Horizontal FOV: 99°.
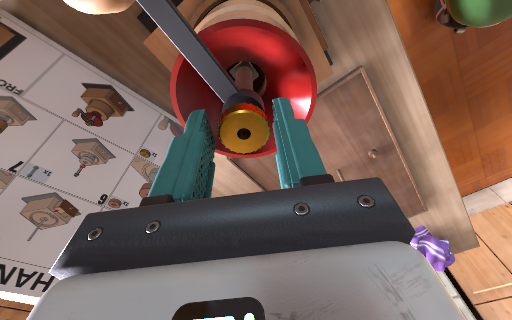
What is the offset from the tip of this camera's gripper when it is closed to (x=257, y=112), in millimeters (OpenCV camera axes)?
(10, -2, -20)

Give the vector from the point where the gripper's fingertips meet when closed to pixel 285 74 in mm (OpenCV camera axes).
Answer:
(33, -43, 27)

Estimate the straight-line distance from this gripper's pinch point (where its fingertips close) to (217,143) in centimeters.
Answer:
5.7

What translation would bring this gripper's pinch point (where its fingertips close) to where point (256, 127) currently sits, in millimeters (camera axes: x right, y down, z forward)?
(10, 6, -15)

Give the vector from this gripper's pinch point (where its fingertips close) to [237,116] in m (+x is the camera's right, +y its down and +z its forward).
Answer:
(-0.002, 0.000, -0.020)

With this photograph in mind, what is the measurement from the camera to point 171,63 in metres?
0.261

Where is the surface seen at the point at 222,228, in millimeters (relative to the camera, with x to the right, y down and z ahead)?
(-9, 19, 61)

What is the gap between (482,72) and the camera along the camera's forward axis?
1.201 metres

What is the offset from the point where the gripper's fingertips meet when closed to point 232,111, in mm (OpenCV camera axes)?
(-5, -3, -20)

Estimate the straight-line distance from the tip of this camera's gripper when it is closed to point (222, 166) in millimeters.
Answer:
353

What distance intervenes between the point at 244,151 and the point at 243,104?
31 millimetres

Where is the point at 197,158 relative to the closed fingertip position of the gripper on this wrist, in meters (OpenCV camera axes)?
(-0.019, 0.025, -0.045)

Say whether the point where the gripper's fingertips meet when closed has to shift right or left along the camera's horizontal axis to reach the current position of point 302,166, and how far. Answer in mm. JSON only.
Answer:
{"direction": "right", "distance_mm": 28}

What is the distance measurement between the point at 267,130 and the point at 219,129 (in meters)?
0.030

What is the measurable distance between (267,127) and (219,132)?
30mm

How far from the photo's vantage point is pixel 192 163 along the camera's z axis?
0.102m

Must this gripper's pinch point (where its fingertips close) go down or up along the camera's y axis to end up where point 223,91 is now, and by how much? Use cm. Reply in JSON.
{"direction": "up", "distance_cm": 2.1}

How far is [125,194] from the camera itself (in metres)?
0.337

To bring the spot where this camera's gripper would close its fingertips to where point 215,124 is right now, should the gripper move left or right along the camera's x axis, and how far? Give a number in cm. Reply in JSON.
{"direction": "left", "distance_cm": 2.8}

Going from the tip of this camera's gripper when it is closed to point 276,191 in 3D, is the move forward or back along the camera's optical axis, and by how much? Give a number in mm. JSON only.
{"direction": "back", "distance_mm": 83}
